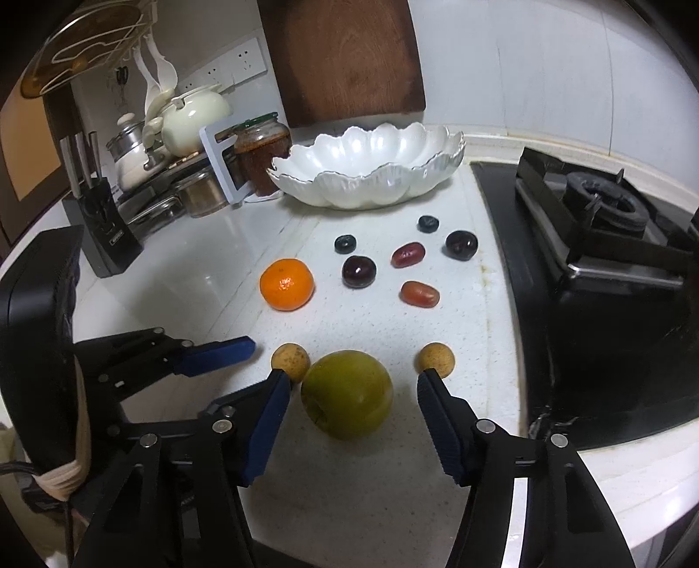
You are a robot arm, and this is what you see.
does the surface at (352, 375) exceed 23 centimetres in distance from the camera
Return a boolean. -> false
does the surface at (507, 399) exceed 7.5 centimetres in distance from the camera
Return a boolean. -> true
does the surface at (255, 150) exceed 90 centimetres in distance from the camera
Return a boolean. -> false
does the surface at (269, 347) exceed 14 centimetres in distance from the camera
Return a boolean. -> true
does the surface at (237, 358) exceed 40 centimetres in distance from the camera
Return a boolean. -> false
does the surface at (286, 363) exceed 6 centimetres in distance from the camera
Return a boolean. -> true
